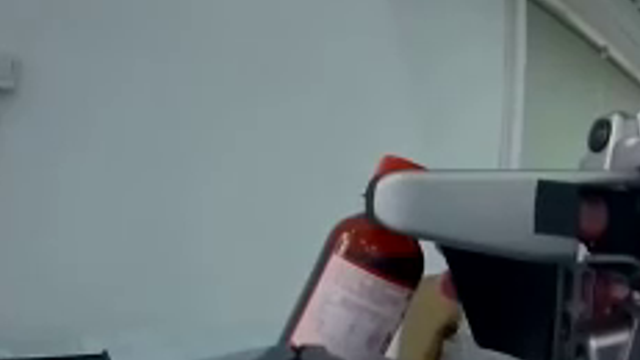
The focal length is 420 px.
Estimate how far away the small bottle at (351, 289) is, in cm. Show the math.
True size ~ 4.1 cm
Endpoints: (314, 272), (402, 313)
Size in the image = sqrt((402 - 314)**2 + (313 - 272)**2) = 97 px
Depth = focal length * true size / size in the image = 420 * 4.1 / 97 = 17.8 cm
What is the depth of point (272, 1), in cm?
117.1
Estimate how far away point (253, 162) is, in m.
1.156
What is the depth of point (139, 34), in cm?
98.0
